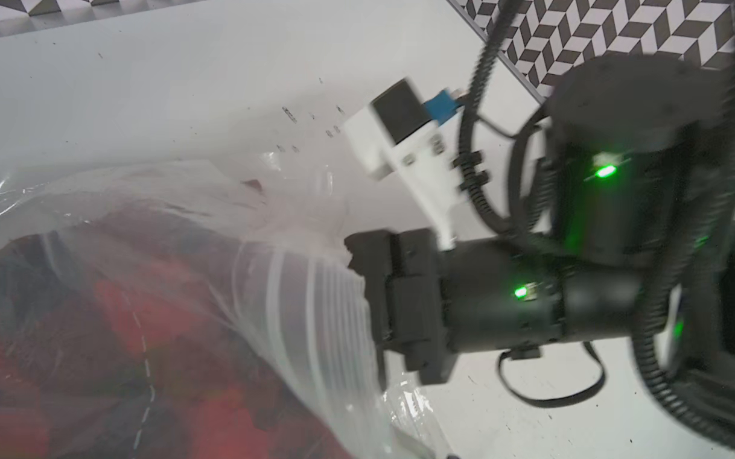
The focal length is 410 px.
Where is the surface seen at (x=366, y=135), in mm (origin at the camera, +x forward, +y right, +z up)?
(219, 1, 48)

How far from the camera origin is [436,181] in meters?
0.22

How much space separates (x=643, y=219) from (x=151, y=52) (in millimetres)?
443

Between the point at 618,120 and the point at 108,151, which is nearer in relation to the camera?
the point at 618,120

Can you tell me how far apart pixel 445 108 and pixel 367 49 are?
32.3 cm

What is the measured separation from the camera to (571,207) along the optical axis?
148 millimetres

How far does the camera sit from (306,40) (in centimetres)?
47.6

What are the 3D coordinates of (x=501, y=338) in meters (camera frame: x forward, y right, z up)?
(0.186, 0.064, -0.048)

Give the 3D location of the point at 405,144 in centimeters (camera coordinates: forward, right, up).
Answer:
(21.3, 2.2, 4.2)

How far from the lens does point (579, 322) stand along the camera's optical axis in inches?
6.98

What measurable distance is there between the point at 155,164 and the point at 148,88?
3.27 inches

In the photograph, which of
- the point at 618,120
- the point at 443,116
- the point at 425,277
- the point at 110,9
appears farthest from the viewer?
the point at 110,9

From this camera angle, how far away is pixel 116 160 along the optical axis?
1.162ft

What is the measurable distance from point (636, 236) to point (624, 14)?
47.0cm

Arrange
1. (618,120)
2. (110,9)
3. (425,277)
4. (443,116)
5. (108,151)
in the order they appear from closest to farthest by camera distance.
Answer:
1. (618,120)
2. (425,277)
3. (443,116)
4. (108,151)
5. (110,9)

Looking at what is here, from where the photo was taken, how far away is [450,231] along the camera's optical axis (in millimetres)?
213

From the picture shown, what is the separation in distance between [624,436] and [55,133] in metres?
0.55

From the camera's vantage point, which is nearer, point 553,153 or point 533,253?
point 553,153

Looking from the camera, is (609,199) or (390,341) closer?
(609,199)

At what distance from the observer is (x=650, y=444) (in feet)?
1.18

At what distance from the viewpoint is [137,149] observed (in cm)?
36.4

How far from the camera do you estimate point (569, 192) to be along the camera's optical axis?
0.15 metres
